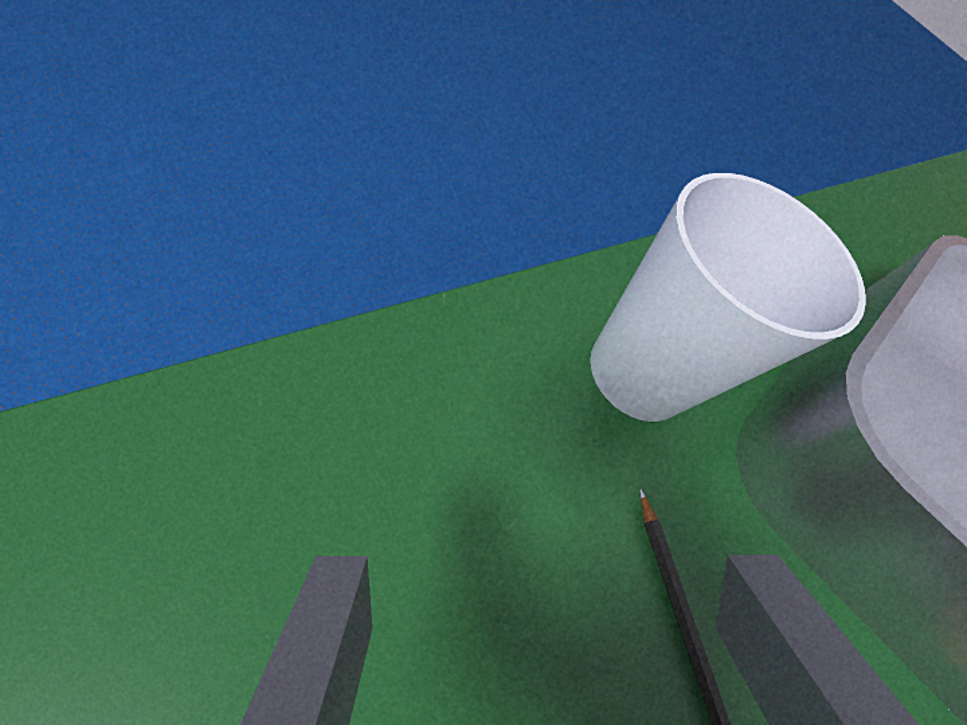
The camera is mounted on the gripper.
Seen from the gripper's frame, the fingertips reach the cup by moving 7.6 cm to the right, 3.1 cm up and 11.2 cm forward.
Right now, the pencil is 15.6 cm from the gripper tips.
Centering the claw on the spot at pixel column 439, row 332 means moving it 3.5 cm to the left and 1.1 cm up.
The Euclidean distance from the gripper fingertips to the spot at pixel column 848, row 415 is 19.1 cm.
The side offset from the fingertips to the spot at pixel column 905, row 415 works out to 26.5 cm to the right.
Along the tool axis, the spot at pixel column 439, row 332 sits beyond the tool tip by 18.3 cm.
